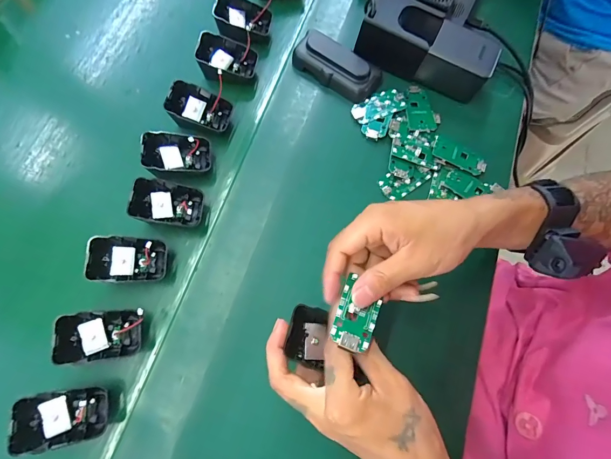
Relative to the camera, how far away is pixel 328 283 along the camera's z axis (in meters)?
0.27

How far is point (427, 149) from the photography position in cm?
39.4

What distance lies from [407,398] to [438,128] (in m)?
0.30

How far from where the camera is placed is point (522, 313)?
1.326ft

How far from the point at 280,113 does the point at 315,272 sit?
0.19m

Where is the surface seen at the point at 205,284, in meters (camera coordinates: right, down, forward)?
(-0.101, 0.055, 0.343)

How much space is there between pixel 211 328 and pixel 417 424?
198 mm

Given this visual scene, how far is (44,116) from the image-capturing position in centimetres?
41.4

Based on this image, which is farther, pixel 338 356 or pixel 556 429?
pixel 556 429

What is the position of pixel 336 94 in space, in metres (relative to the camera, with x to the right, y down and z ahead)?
(0.037, -0.163, 0.415)

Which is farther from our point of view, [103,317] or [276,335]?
[103,317]

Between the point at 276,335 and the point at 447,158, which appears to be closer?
the point at 276,335

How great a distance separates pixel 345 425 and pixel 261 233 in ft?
0.65

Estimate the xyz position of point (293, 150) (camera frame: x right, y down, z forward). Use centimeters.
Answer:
(-1.4, -9.0, 39.3)

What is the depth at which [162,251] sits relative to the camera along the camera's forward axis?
35.3 centimetres

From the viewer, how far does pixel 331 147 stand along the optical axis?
15.66 inches

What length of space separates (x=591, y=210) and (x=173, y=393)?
0.41 metres

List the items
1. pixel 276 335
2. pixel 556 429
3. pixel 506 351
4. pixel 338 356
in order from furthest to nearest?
pixel 506 351 → pixel 556 429 → pixel 276 335 → pixel 338 356

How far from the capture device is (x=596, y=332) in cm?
30.2

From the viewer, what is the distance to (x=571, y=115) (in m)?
0.69

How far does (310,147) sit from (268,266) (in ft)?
0.48

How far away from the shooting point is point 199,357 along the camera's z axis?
322 mm

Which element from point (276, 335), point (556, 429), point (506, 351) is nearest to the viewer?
point (276, 335)
